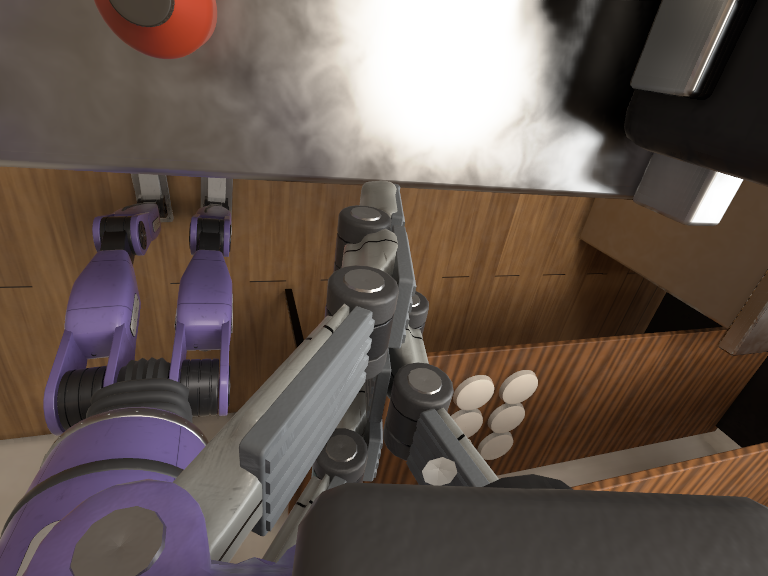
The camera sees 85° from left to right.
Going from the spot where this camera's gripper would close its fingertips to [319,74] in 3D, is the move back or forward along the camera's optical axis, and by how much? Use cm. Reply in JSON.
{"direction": "forward", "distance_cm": 36.5}

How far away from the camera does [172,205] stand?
1.43m

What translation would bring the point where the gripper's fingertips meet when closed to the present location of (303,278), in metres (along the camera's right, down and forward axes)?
(-0.324, -0.041, 1.563)

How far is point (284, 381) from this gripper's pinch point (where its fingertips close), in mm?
93

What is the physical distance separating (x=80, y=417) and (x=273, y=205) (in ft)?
3.28

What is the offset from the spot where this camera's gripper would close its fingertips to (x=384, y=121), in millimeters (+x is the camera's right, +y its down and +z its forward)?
(4, -228, 418)

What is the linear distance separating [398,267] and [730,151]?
61.2cm

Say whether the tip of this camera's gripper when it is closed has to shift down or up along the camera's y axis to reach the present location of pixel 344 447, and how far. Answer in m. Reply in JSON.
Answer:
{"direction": "down", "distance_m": 0.041}

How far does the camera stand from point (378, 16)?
507mm

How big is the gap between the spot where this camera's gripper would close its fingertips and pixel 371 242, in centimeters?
4.8

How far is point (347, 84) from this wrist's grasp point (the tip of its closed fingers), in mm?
463

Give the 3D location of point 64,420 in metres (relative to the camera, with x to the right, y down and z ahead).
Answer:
(-0.501, 0.208, 0.662)

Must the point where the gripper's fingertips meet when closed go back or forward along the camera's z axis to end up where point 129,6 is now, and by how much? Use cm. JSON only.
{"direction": "forward", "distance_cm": 11.5}

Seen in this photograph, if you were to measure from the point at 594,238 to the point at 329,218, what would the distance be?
1229mm

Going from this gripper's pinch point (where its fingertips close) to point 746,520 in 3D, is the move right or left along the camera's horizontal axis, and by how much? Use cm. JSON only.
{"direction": "right", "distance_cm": 2.5}

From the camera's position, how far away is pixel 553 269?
211.5 centimetres

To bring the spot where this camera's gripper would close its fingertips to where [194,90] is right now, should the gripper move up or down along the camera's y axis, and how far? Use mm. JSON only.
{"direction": "up", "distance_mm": 231}

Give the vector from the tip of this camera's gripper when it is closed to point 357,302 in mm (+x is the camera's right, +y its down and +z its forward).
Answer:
(-2, 0, -73)

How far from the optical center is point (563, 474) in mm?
1931

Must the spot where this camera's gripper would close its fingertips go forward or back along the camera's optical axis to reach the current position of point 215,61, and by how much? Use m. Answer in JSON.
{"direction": "forward", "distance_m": 0.327}
